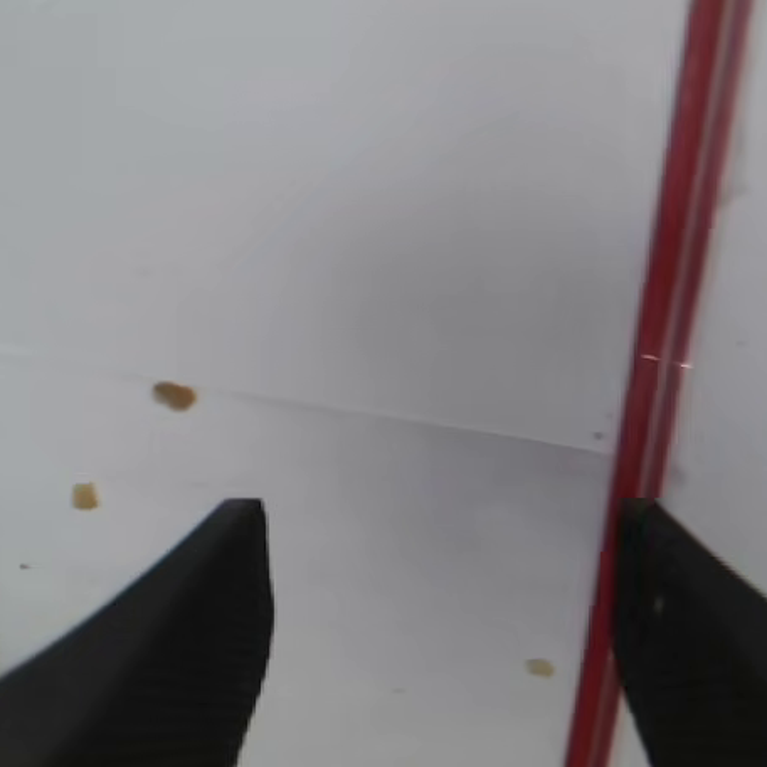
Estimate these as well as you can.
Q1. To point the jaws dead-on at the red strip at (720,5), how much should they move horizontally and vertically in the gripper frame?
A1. Right: 4.9 cm, then up: 7.5 cm

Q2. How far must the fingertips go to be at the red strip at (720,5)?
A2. About 10.5 cm

